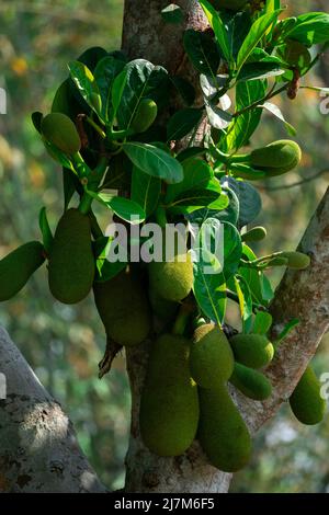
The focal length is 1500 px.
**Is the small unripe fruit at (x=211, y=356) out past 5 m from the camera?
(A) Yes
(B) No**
(B)

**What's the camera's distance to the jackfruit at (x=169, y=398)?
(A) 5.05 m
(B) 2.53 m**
(B)

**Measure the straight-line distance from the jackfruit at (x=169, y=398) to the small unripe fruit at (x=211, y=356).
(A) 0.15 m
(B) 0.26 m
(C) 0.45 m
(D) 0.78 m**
(A)

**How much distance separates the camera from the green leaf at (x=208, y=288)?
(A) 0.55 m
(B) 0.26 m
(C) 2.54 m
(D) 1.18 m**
(C)

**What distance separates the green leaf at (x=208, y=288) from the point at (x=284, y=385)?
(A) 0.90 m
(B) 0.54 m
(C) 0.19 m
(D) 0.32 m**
(D)

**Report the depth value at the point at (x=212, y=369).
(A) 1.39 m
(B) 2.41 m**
(B)

